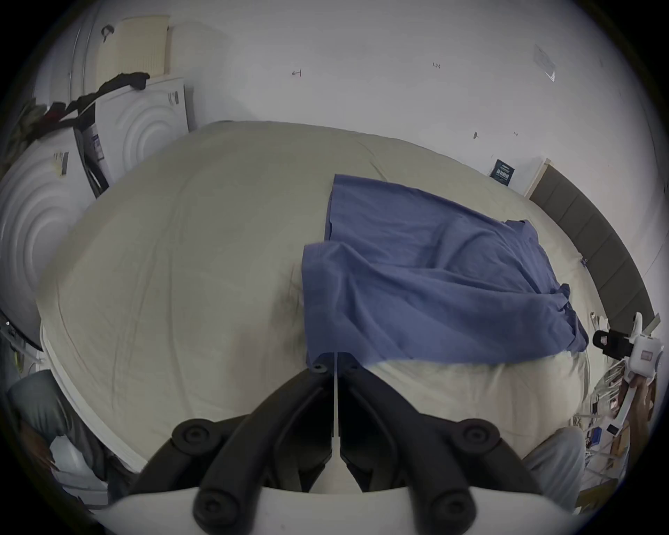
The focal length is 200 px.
1. What's the as-the-crow-flies distance from point column 164, row 250 to point column 319, row 109 in cm?
Approx. 96.1 centimeters.
2. From where the camera stands, is point column 164, row 250 or point column 479, row 344 closer?
Point column 479, row 344.
3. Along the viewing direction, how far away is point column 392, row 327 in cm?
Approx. 17.0 centimeters.
4. Estimate the distance that separates point column 505, row 240 and point column 392, row 327. (in cm)
Approx. 38.6 centimeters.
5. Which is closest to the camera between point column 363, row 140 and point column 505, row 240?
Point column 505, row 240.
